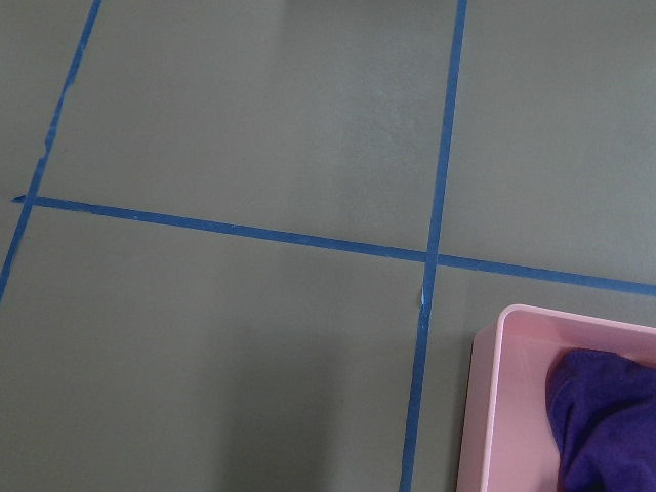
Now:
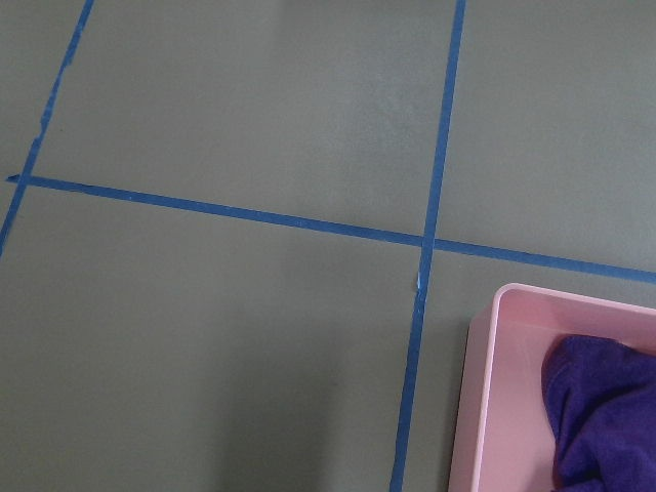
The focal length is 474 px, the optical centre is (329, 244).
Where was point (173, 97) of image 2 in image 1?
[176, 116]
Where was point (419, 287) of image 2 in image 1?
[423, 303]
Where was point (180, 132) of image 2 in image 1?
[184, 151]
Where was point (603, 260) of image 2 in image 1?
[604, 274]
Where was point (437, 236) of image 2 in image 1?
[440, 251]
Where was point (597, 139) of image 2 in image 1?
[597, 153]
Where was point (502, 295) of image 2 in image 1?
[506, 316]
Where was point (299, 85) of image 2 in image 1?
[301, 102]
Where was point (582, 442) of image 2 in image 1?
[586, 456]
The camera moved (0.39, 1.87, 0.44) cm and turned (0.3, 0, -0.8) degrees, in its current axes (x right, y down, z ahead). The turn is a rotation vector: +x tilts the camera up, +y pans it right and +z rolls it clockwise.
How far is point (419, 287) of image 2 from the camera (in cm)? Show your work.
Match in image 1: (423, 303)
Lens distortion: small
Corrected for the turn = (423, 303) rotated by (-0.3, 0, 0.8) degrees = (422, 307)
Shift in y = 307 - 287 = 20 px
Pixels from centre = 307 - 244 = 63 px
Depth = (focal length * move down - pixels from centre * move ahead) / shift = (474 * 1.87 - 63 * 0.44) / 20 = (886.38 - 27.72) / 20 = 858.66 / 20 = 42.9 cm
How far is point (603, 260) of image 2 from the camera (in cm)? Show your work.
Match in image 1: (604, 274)
Lens distortion: small
Corrected for the turn = (604, 274) rotated by (-0.3, 0, 0.8) degrees = (604, 280)
Shift in y = 280 - 260 = 20 px
Pixels from centre = 280 - 244 = 36 px
Depth = (focal length * move down - pixels from centre * move ahead) / shift = (474 * 1.87 - 36 * 0.44) / 20 = (886.38 - 15.84) / 20 = 870.54 / 20 = 43.5 cm
